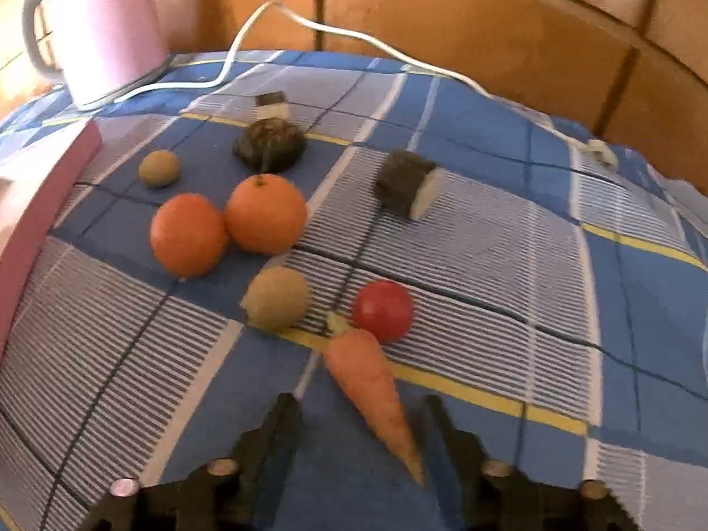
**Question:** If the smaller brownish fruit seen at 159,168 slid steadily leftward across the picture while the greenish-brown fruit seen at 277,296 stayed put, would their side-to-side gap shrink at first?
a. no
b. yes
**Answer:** a.

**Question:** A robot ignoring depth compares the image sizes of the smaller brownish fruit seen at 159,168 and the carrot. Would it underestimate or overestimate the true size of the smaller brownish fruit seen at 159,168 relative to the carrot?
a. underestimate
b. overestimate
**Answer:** a.

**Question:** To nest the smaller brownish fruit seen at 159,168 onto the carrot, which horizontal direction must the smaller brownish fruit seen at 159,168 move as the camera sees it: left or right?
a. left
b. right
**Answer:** b.

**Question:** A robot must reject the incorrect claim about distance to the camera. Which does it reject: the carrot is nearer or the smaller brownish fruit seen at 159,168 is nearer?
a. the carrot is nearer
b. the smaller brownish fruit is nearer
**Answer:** b.

